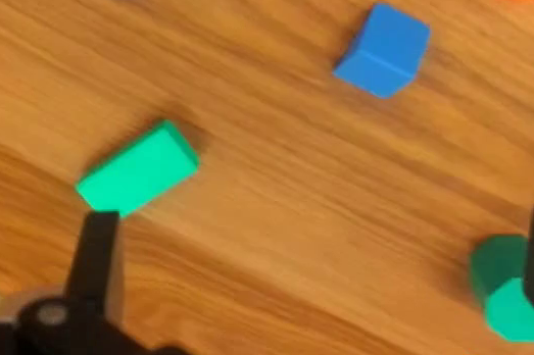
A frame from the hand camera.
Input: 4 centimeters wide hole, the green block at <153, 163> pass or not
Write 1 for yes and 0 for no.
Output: 1
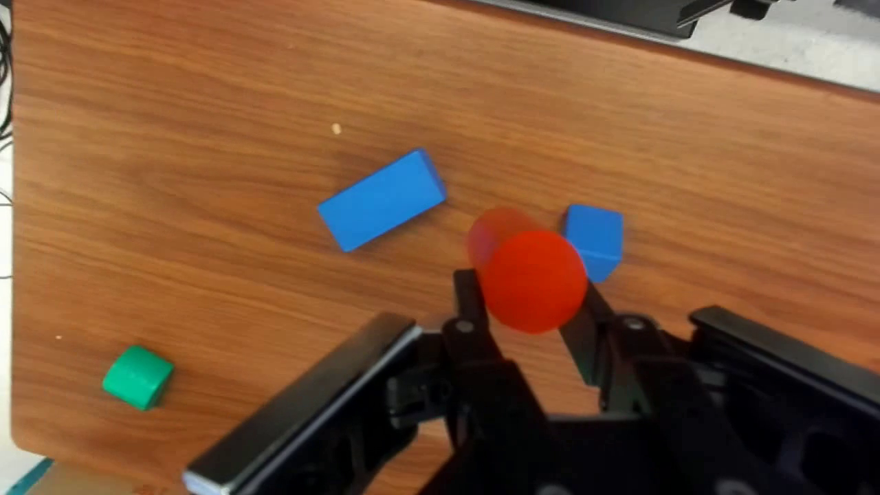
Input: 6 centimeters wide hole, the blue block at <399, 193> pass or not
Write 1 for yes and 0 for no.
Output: 1
